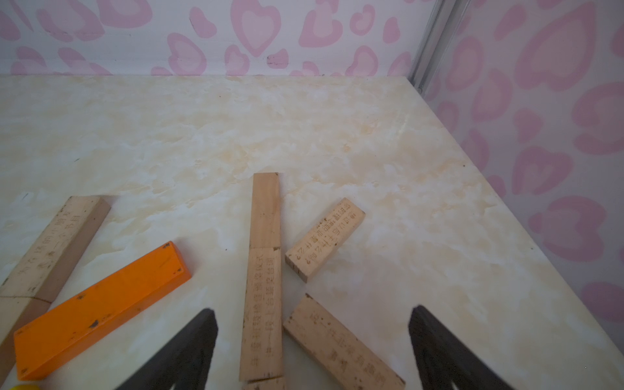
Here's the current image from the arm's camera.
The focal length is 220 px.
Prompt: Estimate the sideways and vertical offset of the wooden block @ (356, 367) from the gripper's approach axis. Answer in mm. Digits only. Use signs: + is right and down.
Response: [+27, +55]

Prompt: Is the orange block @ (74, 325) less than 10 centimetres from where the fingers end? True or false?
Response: false

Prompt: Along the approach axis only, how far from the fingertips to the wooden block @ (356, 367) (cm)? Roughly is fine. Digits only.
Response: 1

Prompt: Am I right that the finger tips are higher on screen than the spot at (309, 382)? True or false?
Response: true

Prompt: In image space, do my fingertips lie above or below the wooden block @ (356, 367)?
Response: above

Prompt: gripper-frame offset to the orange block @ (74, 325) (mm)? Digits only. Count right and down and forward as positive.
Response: [-143, +37, +22]

